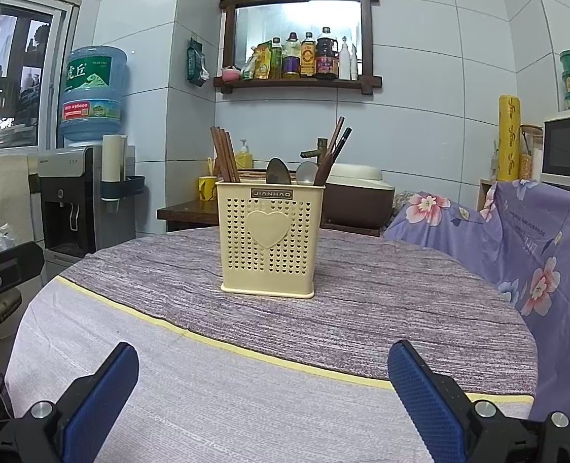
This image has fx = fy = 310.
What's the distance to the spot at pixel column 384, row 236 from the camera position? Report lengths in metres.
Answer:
0.918m.
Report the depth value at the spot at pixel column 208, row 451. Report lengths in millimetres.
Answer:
169mm.
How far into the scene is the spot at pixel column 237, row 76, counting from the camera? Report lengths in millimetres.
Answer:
1298mm.
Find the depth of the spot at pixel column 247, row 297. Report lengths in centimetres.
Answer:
41.6cm.
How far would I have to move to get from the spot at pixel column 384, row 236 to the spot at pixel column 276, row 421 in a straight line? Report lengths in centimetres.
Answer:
78.8cm.
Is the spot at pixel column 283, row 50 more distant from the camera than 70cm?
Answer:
Yes.
